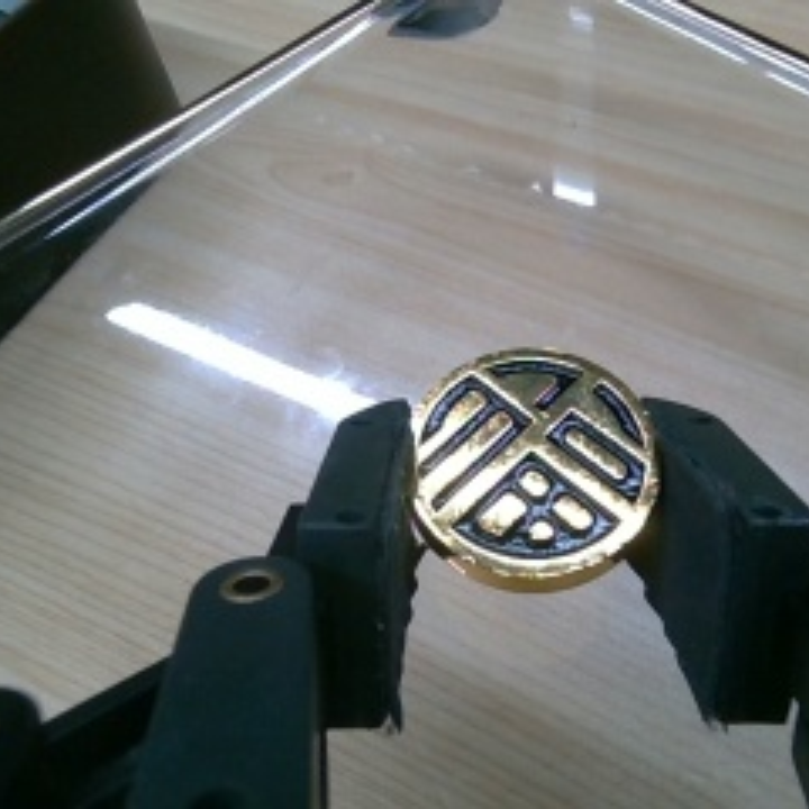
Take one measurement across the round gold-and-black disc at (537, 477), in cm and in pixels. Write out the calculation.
Real size: about 3.1 cm
Opposite edges: (537, 348), (537, 588)
Apparent size = 588 - 348 = 240 px
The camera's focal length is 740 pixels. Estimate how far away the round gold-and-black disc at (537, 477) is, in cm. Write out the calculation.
Depth = focal length * real size / apparent size = 740 * 3.1 / 240 = 9.6 cm
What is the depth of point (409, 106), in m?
0.248
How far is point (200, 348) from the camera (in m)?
0.200
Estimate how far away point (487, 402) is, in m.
0.095
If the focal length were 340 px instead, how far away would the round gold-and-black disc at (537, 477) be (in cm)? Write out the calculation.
Depth = focal length * real size / apparent size = 340 * 3.1 / 240 = 4.4 cm
